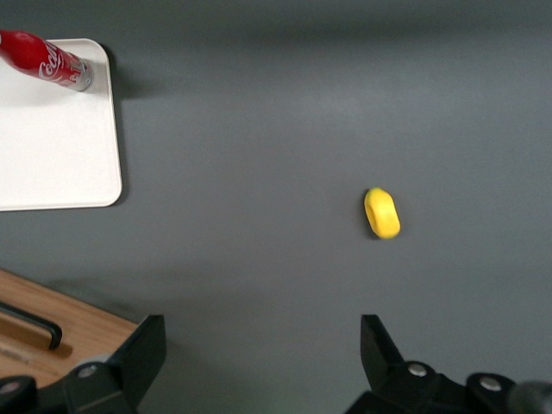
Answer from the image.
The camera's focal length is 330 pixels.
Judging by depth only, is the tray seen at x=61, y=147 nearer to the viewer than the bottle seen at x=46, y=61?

No.

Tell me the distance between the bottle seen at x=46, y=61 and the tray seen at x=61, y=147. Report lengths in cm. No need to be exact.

18

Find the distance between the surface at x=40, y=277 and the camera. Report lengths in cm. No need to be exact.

58

